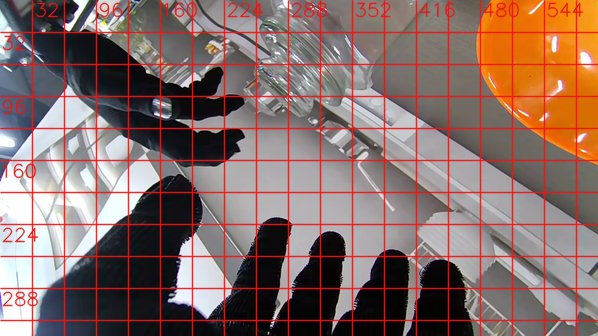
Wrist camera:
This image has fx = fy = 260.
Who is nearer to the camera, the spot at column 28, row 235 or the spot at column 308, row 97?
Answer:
spot at column 308, row 97
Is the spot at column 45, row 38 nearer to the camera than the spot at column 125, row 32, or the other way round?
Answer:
spot at column 45, row 38
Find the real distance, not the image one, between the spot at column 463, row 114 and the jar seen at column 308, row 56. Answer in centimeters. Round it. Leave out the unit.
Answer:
30
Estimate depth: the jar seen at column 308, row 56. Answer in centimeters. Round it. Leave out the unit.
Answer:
21
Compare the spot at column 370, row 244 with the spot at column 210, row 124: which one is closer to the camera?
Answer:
spot at column 370, row 244
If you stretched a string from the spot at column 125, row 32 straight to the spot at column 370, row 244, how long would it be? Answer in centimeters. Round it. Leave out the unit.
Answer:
100
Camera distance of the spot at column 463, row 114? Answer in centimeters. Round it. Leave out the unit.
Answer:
38
